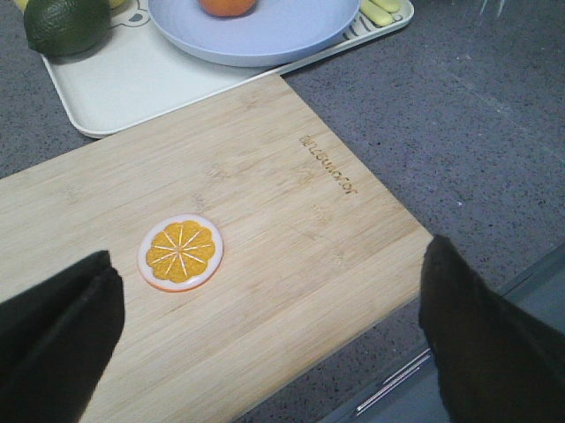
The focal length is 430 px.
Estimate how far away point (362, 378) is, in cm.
26.4
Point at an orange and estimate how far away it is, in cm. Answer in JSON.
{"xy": [179, 256], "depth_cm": 29.7}
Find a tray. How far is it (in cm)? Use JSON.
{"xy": [138, 78], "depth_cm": 43.2}
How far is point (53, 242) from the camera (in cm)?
30.4
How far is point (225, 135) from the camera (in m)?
0.370
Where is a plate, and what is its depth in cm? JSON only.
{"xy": [281, 31], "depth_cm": 47.9}
